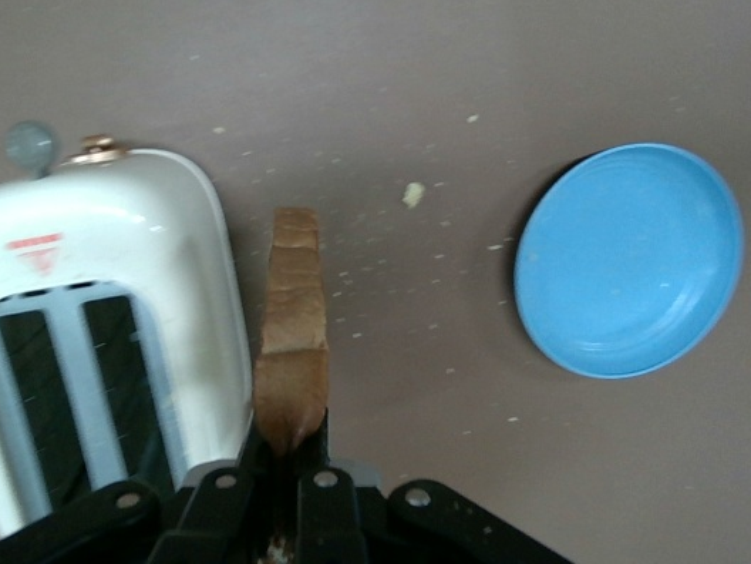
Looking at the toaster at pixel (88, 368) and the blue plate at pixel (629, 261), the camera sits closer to the toaster.
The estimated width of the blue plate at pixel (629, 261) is 19.8 centimeters.
